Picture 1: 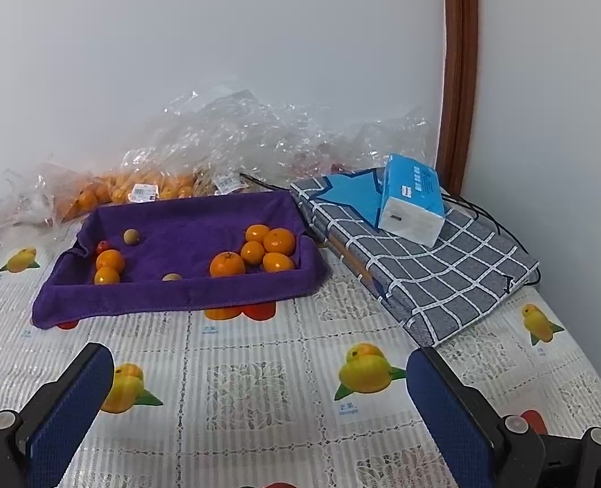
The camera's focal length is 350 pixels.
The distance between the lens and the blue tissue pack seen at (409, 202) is four hundred fifty millimetres.
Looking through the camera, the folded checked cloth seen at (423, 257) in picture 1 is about four hundred fifty-three millimetres away.
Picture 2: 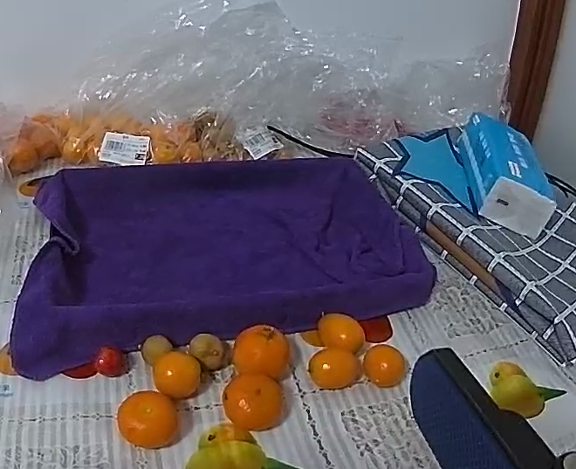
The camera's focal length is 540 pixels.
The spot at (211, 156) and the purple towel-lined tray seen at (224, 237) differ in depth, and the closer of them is the purple towel-lined tray seen at (224, 237).
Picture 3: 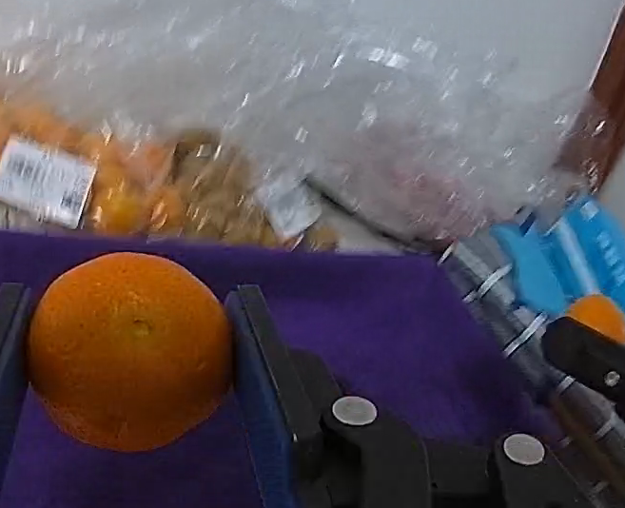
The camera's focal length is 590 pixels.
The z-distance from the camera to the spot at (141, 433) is one hundred two millimetres.
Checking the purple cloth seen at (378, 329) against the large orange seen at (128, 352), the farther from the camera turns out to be the purple cloth.
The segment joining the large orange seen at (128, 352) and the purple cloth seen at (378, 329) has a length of two hundred seventy-six millimetres.
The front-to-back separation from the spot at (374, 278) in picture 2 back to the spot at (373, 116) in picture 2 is two hundred six millimetres.
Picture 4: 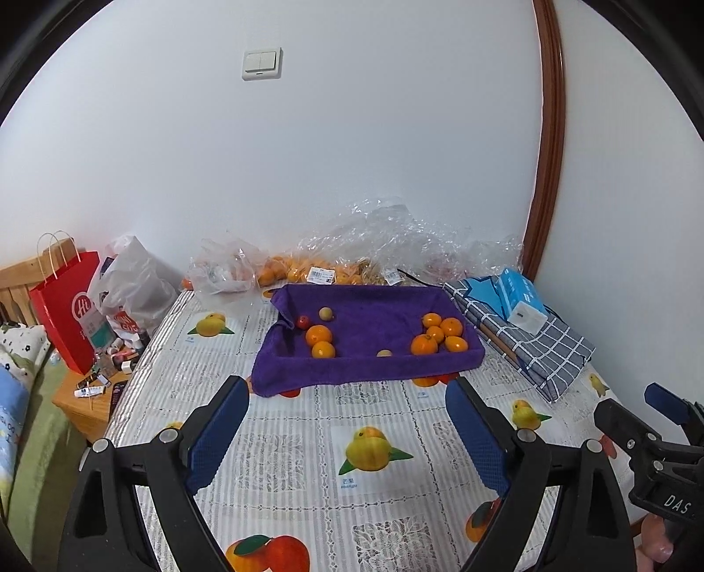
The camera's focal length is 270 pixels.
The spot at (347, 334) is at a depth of four hundred fifty-eight millimetres.
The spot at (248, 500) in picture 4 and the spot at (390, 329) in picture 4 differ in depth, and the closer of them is the spot at (248, 500) in picture 4.
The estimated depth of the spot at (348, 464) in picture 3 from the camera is eighty-one millimetres.
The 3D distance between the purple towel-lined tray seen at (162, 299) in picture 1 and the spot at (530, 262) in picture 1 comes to four hundred eighty-three millimetres.
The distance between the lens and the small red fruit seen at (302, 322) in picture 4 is four hundred fifty-one millimetres.
